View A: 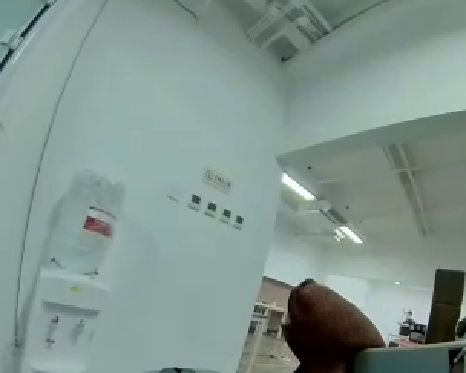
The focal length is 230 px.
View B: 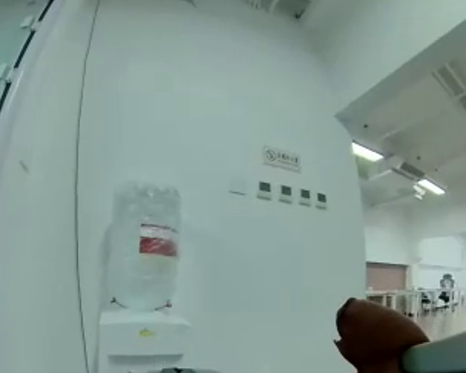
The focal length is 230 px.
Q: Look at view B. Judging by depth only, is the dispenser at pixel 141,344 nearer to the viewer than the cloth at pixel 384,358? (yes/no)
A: No.
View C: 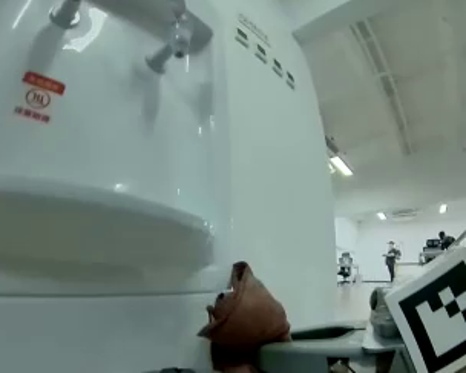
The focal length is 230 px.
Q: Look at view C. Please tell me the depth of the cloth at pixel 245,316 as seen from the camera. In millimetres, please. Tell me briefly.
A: I'd say 163 mm.
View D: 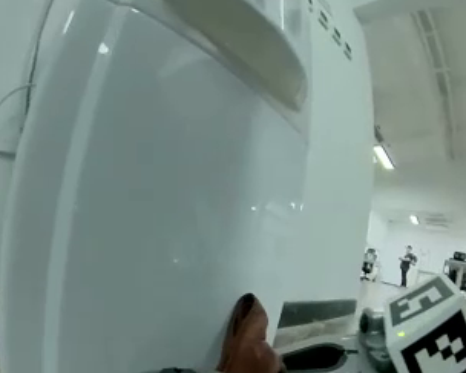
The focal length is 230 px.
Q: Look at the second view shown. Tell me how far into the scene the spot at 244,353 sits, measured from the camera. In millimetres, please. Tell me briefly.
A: The spot at 244,353 sits about 903 mm away.
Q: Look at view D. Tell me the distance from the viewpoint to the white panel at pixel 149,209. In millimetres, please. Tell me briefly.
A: 148 mm from the camera.
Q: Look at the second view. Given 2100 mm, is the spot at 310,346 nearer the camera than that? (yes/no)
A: Yes.
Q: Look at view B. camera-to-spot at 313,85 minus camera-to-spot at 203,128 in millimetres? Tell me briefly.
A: The gap is 533 mm.
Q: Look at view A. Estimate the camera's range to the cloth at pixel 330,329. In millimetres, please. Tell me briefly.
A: 152 mm.
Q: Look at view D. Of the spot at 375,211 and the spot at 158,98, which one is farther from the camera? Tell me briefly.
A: The spot at 375,211 is further.
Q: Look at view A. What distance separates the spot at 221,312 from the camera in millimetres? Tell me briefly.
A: It's 1441 mm away.
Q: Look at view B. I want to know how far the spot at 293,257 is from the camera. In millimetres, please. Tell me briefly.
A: The spot at 293,257 sits about 1180 mm away.
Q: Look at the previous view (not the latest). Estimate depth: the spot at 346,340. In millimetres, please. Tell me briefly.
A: Roughly 161 mm from the viewpoint.
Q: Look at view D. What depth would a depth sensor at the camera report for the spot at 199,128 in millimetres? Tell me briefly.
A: 184 mm.
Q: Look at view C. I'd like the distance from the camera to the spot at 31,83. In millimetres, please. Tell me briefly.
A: 142 mm.
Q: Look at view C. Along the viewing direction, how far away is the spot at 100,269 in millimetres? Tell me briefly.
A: Around 116 mm.
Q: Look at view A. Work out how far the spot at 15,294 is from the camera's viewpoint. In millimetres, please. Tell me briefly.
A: Roughly 691 mm from the viewpoint.
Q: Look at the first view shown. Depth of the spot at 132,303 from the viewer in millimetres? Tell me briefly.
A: Its depth is about 1060 mm.
